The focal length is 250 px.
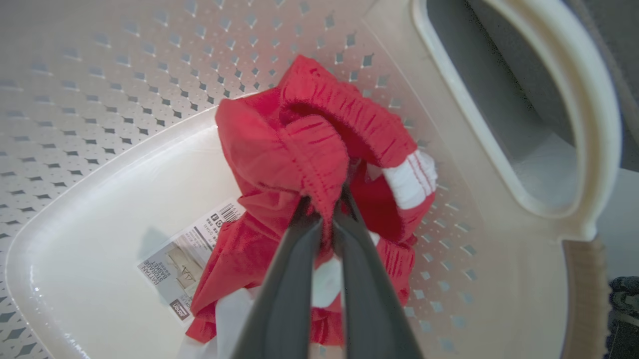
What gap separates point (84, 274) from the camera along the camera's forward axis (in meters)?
0.174

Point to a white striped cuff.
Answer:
[412, 180]

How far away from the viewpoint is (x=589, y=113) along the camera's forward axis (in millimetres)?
67

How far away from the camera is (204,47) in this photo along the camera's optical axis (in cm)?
12.1

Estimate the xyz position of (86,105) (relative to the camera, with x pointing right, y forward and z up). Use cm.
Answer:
(-11.2, 11.2, 3.1)

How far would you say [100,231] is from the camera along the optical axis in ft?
0.574

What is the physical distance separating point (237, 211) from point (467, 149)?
166mm

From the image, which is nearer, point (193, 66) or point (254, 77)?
point (193, 66)

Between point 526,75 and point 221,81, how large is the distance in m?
0.258

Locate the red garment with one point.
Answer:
(299, 145)

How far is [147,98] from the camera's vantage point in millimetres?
132

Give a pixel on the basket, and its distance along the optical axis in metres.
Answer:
(125, 75), 0.110 metres

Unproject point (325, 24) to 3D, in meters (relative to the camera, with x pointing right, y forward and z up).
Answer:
(0.002, 0.112, 0.068)

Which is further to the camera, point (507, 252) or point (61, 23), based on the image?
point (507, 252)

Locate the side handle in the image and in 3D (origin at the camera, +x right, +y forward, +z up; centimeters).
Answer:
[594, 124], at (7.9, 6.7, 1.4)

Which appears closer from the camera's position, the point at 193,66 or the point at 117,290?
the point at 193,66

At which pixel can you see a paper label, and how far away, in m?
[184, 259], 0.191 m

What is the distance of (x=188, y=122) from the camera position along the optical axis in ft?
0.570

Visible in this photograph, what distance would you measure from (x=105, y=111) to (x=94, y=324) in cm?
16.9

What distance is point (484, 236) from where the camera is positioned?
119 millimetres

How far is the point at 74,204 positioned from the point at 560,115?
397 mm

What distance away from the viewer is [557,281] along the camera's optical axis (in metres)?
0.096
